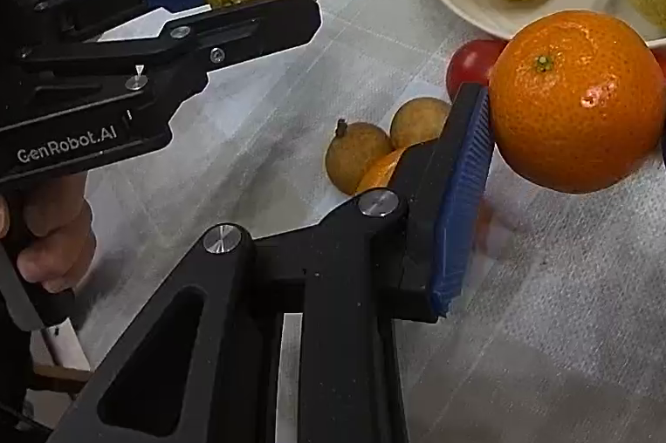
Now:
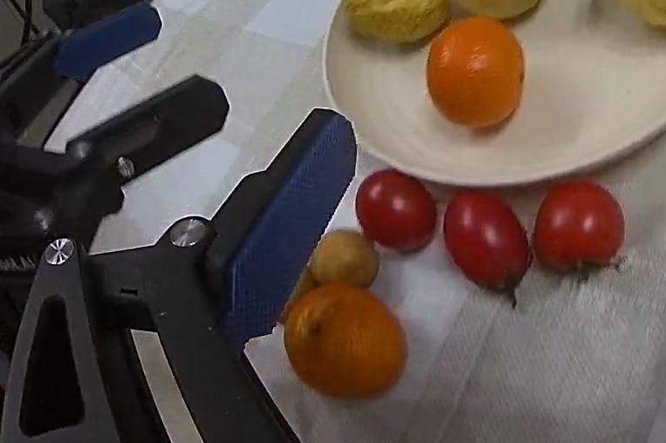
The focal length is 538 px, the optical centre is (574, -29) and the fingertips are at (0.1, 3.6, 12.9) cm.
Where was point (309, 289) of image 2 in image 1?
[386, 153]
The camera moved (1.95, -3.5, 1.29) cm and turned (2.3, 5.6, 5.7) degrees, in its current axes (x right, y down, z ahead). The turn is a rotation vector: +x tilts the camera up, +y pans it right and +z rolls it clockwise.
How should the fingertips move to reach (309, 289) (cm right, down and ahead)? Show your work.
In image 1: (386, 153)
Lens distortion: too large to triangulate
Depth ≈ 14.6 cm
Right of the camera ≈ -9.2 cm
Down from the camera ≈ 11.1 cm
Offset = (right, down, depth) − fingertips = (-9.2, 11.1, 14.6) − (0.1, 3.6, 12.9) = (-9.3, 7.5, 1.7) cm
If I closed now, would that point be between the fingertips? no
